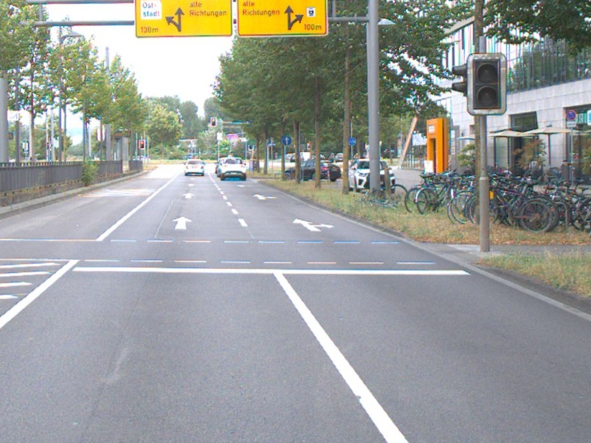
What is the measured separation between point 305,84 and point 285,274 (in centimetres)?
3808

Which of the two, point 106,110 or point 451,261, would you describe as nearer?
point 451,261

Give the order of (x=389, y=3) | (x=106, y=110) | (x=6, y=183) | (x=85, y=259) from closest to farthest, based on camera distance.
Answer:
(x=85, y=259), (x=6, y=183), (x=389, y=3), (x=106, y=110)

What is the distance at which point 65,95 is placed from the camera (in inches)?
2008

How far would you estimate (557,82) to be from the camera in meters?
57.9

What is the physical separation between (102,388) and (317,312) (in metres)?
4.23

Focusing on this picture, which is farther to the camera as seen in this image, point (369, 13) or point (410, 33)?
point (410, 33)

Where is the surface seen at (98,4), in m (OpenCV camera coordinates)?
(-6.51, -6.87, 35.97)

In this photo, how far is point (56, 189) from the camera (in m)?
41.9

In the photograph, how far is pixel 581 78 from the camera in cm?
5434

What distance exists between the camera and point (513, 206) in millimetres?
22786

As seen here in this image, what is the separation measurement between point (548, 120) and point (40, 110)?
1155 inches

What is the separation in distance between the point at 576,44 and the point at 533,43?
1846 mm

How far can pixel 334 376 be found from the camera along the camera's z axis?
8.13 m

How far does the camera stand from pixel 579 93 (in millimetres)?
54481

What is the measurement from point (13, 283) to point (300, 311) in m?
4.02

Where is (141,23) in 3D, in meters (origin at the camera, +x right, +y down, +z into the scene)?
(-5.07, -6.23, 35.91)

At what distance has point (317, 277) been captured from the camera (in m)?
14.6

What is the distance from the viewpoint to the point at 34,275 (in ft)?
46.9

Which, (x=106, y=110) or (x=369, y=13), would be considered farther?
(x=106, y=110)

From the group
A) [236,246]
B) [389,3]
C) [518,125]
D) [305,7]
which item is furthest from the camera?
[518,125]

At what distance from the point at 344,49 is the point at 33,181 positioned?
13169 millimetres

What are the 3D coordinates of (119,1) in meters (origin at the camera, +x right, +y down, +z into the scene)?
(-5.82, -6.97, 36.00)
